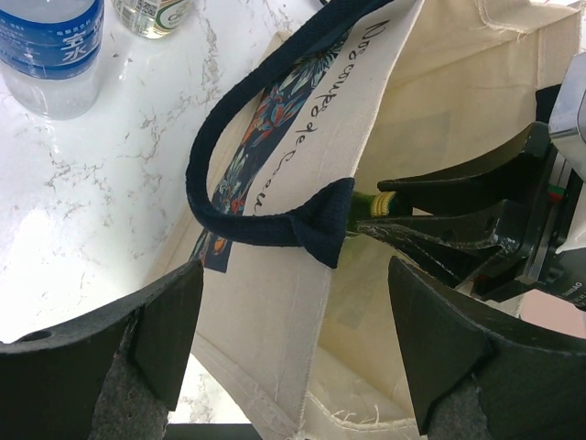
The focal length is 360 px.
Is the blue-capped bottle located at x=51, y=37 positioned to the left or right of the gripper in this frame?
left
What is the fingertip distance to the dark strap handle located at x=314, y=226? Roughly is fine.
approx. 0.02 metres
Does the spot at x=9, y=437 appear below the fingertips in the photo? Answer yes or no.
yes
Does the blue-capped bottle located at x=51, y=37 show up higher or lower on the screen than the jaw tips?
higher
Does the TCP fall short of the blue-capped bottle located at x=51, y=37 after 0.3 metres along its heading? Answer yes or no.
no
